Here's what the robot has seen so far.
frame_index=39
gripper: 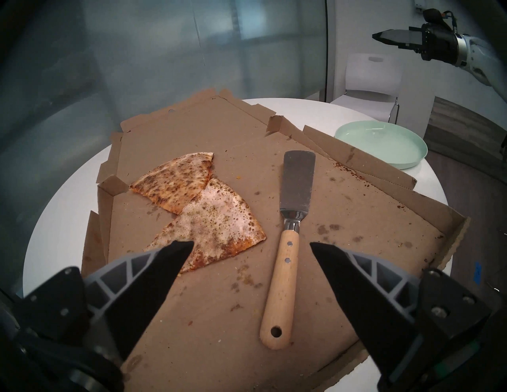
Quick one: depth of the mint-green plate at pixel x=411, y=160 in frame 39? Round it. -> Approx. 0.33 m.
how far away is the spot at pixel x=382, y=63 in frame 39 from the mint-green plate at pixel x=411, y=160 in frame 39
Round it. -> Approx. 1.56 m.
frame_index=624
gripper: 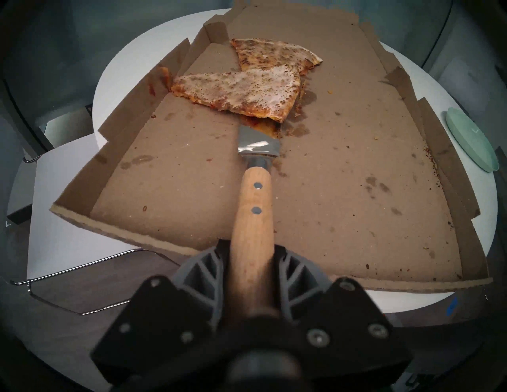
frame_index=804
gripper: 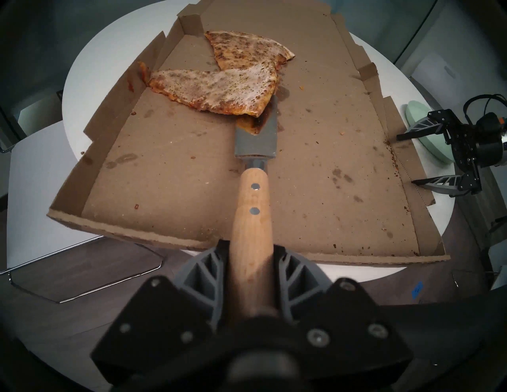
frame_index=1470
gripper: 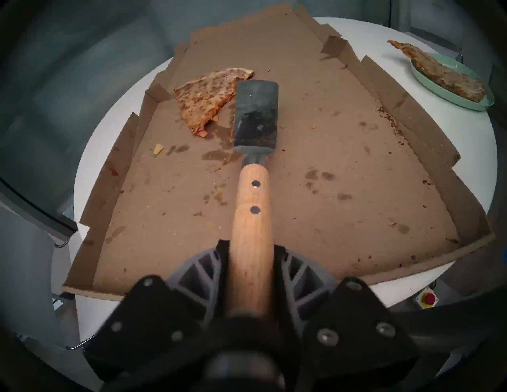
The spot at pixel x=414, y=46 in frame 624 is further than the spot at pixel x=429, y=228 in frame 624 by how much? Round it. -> Approx. 0.92 m.
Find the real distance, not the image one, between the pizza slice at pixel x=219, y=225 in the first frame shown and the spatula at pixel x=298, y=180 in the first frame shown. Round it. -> Approx. 0.15 m.
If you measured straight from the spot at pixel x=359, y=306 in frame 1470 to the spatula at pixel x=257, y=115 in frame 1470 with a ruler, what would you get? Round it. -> Approx. 0.21 m.
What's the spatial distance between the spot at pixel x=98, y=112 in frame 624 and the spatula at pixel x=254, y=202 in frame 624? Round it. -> Approx. 0.27 m.
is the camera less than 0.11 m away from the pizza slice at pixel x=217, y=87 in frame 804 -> No.
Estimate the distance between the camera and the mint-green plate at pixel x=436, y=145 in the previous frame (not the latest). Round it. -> Approx. 0.37 m.
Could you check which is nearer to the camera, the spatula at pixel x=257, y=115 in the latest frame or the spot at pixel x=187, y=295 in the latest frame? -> The spot at pixel x=187, y=295 in the latest frame.
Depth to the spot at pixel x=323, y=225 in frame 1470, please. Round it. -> Approx. 0.19 m.
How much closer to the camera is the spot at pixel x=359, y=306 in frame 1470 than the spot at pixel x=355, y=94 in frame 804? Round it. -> 0.31 m.
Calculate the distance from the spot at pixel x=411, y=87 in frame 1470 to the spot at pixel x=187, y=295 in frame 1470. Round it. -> Approx. 0.41 m.
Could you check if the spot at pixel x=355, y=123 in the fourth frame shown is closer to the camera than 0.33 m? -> Yes.
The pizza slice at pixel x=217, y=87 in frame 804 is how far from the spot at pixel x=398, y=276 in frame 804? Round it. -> Approx. 1.39 m.
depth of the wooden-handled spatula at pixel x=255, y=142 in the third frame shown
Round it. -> Approx. 0.20 m.
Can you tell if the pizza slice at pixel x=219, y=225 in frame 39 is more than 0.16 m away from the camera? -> Yes.
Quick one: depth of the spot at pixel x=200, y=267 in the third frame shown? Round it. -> Approx. 0.09 m.
